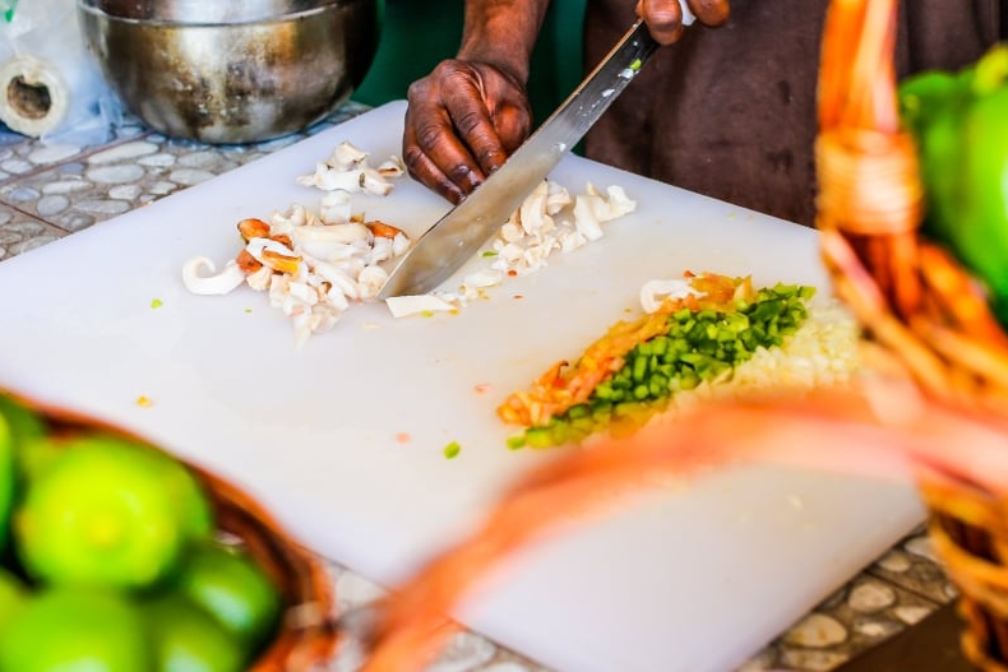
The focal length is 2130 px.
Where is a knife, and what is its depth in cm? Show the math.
Position in the image: (521, 171)
Edge pixels: (385, 299), (684, 3)
Apparent span = √((684 - 385)² + (299 - 3)²) = 421 px
Actual span ≈ 29.9 cm
Distance from the camera = focal length · actual span / apparent span = 2130 · 29.9 / 421 = 151.3 cm
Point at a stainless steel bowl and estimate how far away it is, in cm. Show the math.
Position in the image: (232, 15)
Edge pixels: (82, 23), (383, 8)
Apparent span = √((383 - 82)² + (23 - 8)²) = 301 px
Actual span ≈ 23.6 cm
Distance from the camera = focal length · actual span / apparent span = 2130 · 23.6 / 301 = 167.0 cm
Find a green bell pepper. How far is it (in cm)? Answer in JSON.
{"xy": [998, 182], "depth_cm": 92.8}
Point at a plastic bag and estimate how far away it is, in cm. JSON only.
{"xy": [18, 41], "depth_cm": 173.0}
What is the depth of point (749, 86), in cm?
184.1
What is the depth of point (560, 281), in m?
1.473
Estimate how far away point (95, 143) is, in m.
1.725
